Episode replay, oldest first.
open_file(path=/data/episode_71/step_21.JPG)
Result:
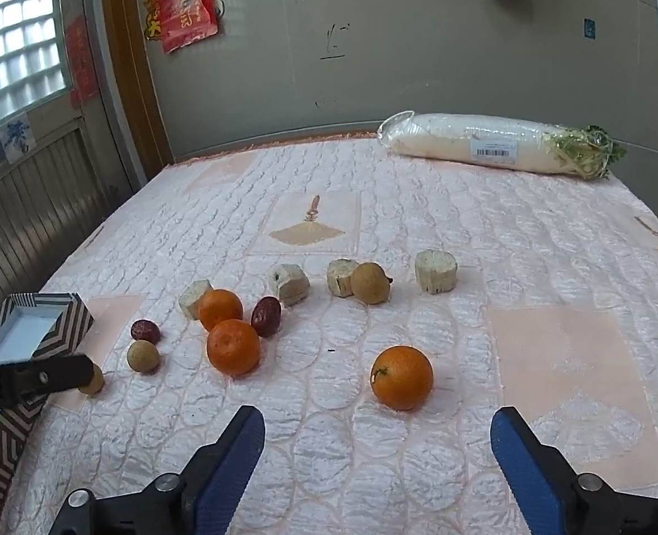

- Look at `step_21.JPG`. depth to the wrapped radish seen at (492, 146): 375 mm
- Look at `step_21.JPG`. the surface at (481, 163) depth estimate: 399 mm
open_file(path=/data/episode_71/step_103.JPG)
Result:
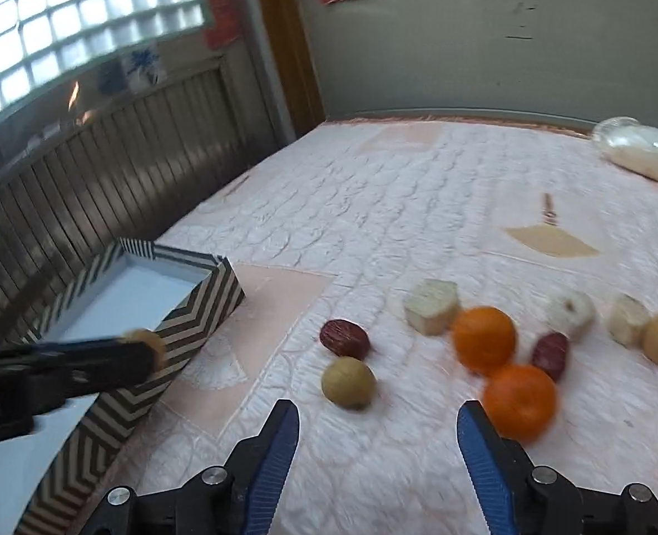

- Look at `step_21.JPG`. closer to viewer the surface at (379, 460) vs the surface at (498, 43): the surface at (379, 460)
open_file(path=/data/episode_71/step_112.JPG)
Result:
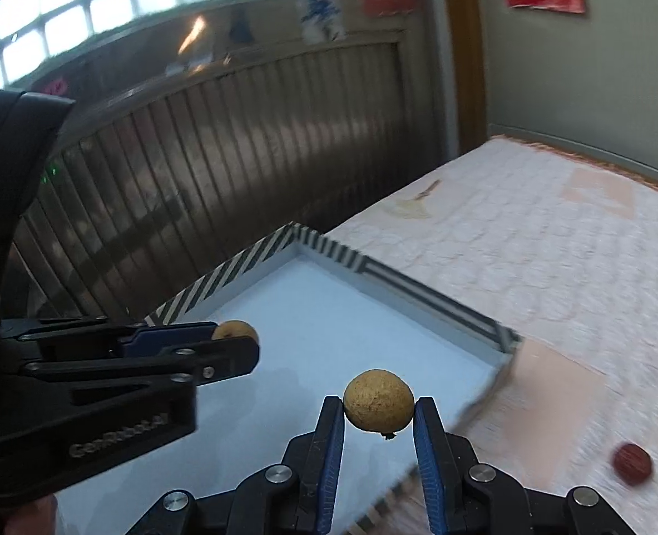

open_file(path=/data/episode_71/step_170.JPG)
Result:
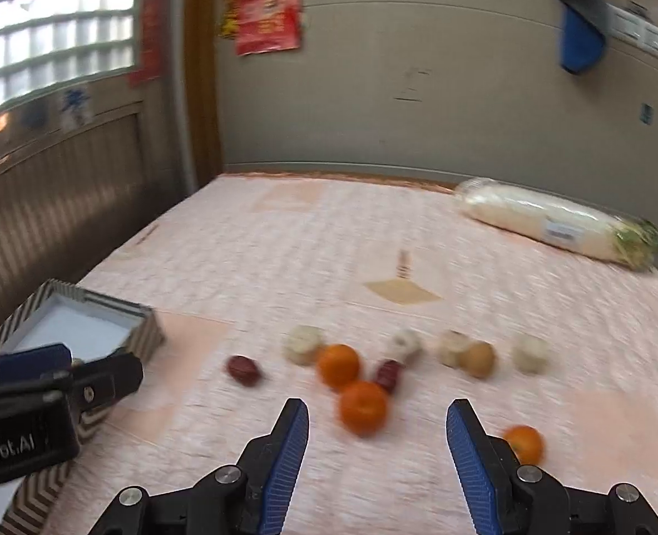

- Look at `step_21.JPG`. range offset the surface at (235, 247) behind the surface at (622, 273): 120 mm
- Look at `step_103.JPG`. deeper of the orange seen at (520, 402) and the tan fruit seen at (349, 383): the tan fruit
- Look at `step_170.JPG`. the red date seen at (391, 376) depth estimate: 221 mm
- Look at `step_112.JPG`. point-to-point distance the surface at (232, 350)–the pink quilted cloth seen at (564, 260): 273 mm
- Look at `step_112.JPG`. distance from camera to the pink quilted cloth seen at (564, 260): 250 mm
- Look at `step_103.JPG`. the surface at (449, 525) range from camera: 96 mm
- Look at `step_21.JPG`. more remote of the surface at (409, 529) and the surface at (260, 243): the surface at (260, 243)
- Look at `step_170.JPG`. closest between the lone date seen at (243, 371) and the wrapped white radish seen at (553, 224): the lone date
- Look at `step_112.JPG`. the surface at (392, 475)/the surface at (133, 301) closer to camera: the surface at (392, 475)
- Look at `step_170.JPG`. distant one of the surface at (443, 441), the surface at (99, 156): the surface at (99, 156)
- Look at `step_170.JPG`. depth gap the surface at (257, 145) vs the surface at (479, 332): 542 mm
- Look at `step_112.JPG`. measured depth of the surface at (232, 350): 152 mm
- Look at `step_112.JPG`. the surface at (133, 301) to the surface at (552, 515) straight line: 428 mm
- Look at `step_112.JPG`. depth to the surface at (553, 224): 296 mm
